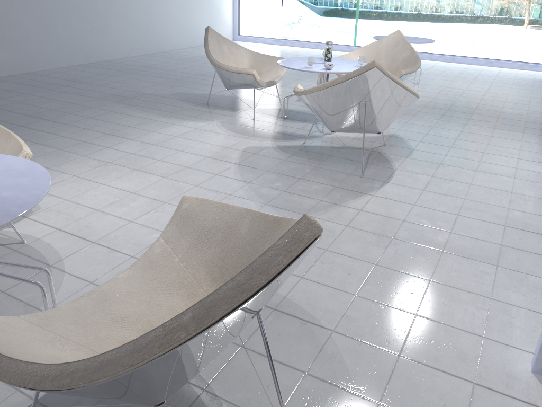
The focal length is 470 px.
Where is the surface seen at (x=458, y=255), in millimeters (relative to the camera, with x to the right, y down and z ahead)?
(916, 252, 2291)

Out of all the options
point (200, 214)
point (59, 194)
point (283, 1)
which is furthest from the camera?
point (283, 1)

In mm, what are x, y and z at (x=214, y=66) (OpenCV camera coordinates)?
(-520, -1250, 4287)

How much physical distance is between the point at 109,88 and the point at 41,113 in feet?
3.85

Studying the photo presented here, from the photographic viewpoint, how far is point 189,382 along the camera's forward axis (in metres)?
1.51

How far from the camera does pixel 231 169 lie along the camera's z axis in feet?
10.6

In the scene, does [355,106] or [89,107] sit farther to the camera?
[89,107]

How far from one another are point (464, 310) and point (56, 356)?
152 centimetres

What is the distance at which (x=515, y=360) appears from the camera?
1.65 meters

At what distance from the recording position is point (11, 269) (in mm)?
2056

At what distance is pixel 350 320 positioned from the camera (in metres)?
1.82

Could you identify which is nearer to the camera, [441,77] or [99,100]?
[99,100]

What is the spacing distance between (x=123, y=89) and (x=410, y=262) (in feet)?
14.0

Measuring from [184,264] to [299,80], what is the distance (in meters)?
5.04

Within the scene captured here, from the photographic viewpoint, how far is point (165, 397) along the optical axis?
1.15 metres

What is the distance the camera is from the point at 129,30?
7.46 metres

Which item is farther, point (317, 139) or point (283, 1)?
point (283, 1)

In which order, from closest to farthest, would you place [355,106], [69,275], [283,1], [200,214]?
1. [200,214]
2. [69,275]
3. [355,106]
4. [283,1]

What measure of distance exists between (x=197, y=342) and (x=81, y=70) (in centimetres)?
629

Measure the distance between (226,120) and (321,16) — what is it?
730 cm

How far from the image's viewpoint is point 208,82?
19.3ft

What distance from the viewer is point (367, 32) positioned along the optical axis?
10.2 m

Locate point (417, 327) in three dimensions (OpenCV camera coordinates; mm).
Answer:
(561, 474, 1794)
